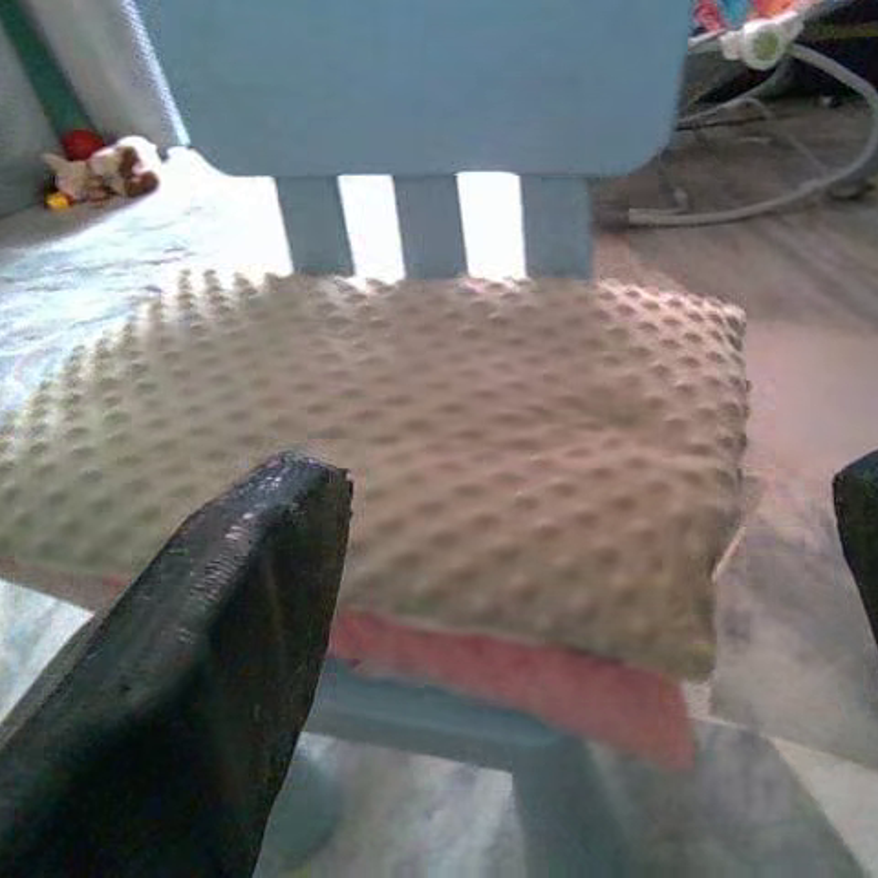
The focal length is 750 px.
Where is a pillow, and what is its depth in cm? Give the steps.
Location: (538, 434)
Opposite edges: (27, 404), (738, 490)
Apparent size = sqrt((738 - 27)**2 + (490 - 404)**2) = 716 px
Real size ~ 38.9 cm
Depth = focal length * real size / apparent size = 750 * 38.9 / 716 = 40.7 cm
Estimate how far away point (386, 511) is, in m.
0.339
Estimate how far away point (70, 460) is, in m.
0.379
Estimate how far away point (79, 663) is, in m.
0.060
